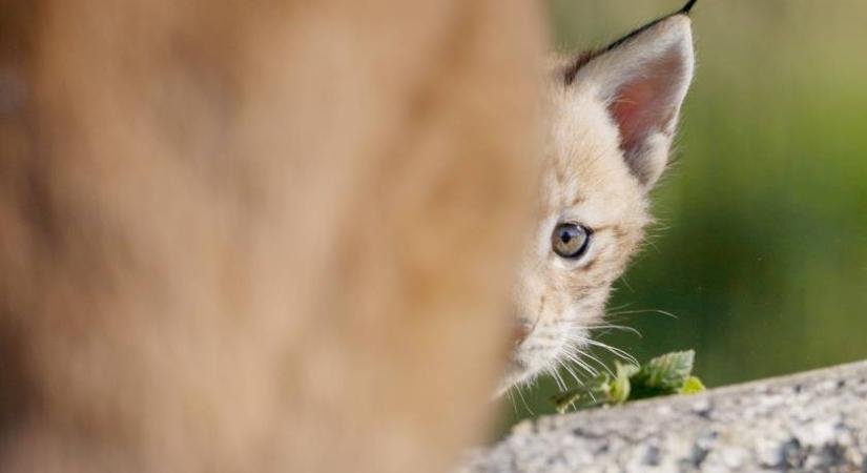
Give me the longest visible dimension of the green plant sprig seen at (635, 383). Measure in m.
About 0.050 meters.
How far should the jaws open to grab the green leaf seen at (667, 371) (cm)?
Roughly 1.3 centimeters.
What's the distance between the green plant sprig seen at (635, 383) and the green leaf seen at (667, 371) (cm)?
Close to 1.4 centimeters.
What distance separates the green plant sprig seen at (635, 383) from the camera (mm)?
The camera is 752 millimeters from the green plant sprig seen at (635, 383).
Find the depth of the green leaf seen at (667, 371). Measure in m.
0.759 meters.
